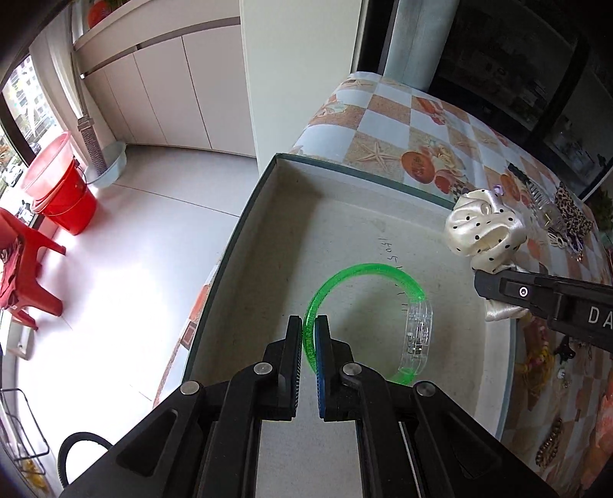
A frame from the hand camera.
depth at the spot at pixel (302, 306):
15.4 cm
the spot at pixel (255, 230) depth:
16.2 cm
depth order the spot at pixel (318, 84) vs the spot at pixel (484, 364) - farther:
The spot at pixel (318, 84)
distance from the spot at pixel (364, 202) to the spot at pixel (255, 230):
9.0 cm
